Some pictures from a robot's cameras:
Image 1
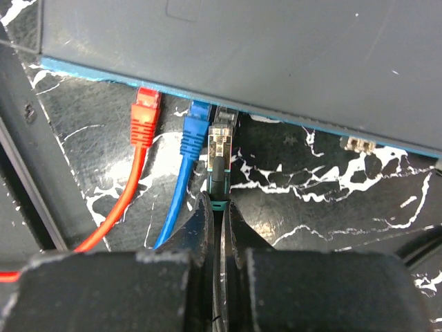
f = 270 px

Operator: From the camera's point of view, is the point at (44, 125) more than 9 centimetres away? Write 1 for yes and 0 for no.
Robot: 1
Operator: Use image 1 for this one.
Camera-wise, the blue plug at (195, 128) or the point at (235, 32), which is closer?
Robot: the point at (235, 32)
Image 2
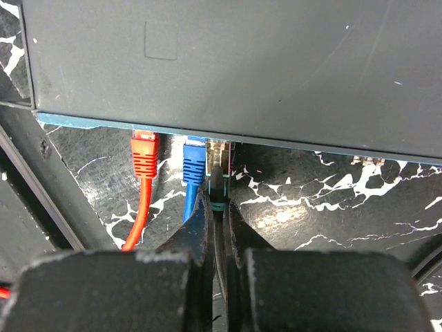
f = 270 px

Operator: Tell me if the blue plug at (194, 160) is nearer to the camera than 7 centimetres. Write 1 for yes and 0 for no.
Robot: 0
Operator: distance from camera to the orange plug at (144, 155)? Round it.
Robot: approximately 14 centimetres
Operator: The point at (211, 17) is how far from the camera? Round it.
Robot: approximately 10 centimetres
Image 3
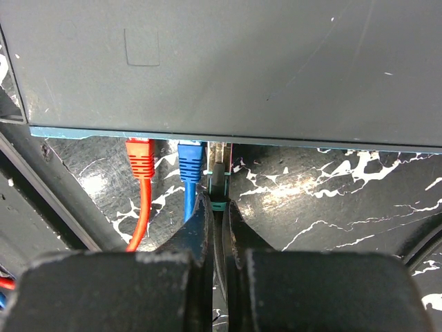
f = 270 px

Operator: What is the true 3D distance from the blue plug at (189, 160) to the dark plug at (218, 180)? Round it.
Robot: approximately 2 centimetres
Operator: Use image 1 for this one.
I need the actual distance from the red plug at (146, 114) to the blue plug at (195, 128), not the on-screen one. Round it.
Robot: approximately 3 centimetres
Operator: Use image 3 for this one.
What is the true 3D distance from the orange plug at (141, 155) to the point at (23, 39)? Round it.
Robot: approximately 7 centimetres
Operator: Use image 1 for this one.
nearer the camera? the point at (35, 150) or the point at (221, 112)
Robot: the point at (221, 112)
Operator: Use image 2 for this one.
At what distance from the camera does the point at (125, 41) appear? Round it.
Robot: approximately 10 centimetres
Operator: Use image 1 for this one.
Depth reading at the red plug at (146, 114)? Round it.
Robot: approximately 14 centimetres
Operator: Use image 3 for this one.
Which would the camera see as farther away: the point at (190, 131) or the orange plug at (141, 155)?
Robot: the orange plug at (141, 155)
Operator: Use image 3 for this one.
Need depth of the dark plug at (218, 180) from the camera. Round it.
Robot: approximately 14 centimetres
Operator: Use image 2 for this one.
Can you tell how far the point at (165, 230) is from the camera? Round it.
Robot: approximately 18 centimetres
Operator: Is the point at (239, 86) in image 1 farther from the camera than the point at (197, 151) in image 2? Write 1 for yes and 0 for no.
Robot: 0
